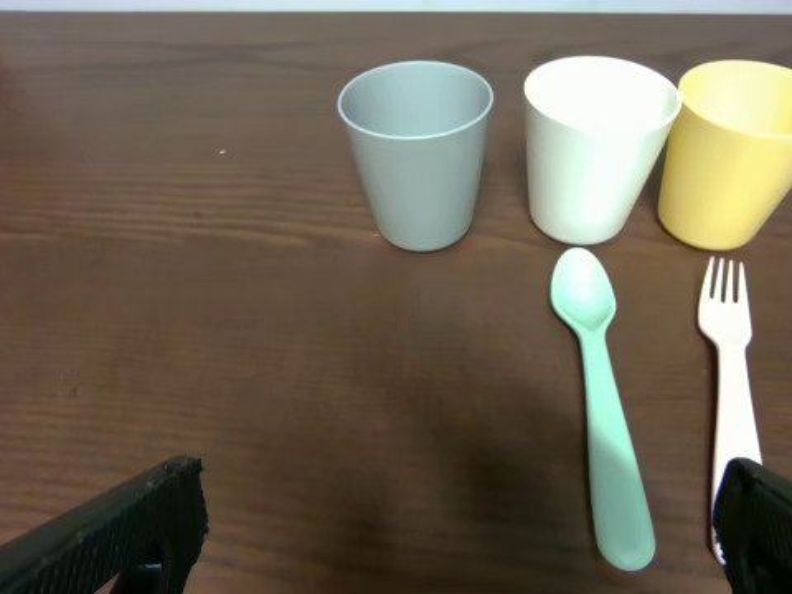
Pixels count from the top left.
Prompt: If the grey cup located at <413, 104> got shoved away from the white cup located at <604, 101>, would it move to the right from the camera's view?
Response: No.

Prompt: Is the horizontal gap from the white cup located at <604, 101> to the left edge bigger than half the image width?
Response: Yes.

